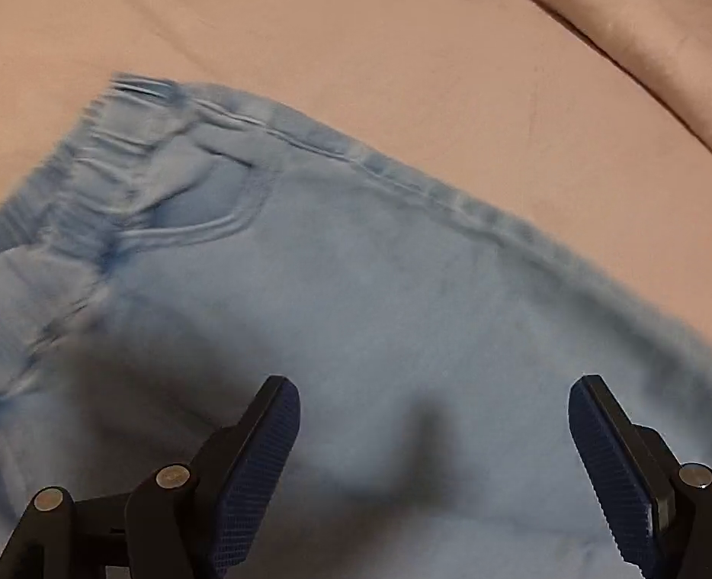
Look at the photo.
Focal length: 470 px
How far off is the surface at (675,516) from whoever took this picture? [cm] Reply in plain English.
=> In this image, the depth of the surface at (675,516) is roughly 6.1 cm.
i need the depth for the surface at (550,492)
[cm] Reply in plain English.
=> The camera is separated from the surface at (550,492) by 21.0 cm.
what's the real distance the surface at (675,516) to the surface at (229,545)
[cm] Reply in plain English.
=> Straight-line distance, the surface at (675,516) to the surface at (229,545): 7.7 cm.
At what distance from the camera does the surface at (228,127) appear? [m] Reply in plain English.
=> From where the picture was taken, the surface at (228,127) is about 0.213 m away.
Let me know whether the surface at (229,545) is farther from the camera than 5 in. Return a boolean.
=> false
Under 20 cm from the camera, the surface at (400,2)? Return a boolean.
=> false
